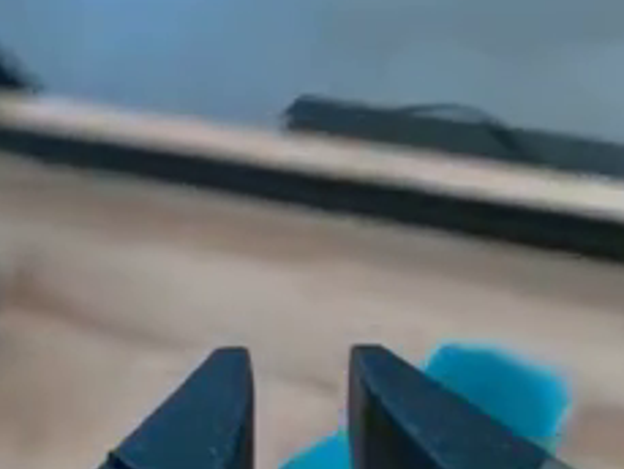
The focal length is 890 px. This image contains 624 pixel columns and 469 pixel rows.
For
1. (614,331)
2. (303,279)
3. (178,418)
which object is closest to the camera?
(178,418)

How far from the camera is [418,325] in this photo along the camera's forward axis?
1.530 ft

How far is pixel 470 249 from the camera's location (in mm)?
475

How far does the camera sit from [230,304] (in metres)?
0.492

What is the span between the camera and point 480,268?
1.543 ft

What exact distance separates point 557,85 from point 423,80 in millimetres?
210

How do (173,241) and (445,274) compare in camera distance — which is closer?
(445,274)

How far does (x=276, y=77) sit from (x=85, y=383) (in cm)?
113.4

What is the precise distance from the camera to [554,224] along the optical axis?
46.0 cm

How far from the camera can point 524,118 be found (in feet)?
4.690

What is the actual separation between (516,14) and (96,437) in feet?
3.995

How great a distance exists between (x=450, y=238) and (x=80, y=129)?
23.9 cm

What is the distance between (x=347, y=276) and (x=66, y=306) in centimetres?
16.8

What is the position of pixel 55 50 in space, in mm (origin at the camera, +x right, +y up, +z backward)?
(-508, 363, -1706)

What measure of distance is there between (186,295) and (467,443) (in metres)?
0.429

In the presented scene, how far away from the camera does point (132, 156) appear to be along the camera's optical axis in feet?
1.748

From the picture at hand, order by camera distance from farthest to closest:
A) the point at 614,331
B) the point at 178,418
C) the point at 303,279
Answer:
the point at 303,279, the point at 614,331, the point at 178,418

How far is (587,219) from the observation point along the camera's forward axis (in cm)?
45.7

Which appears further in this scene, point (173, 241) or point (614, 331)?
point (173, 241)

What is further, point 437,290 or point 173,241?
point 173,241

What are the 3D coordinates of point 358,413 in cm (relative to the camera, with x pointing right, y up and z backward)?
(0.5, -2.0, -10.0)

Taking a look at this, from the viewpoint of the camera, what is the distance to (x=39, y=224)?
539 millimetres

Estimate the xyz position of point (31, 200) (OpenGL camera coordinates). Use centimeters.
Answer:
(-17.9, 2.2, -54.8)
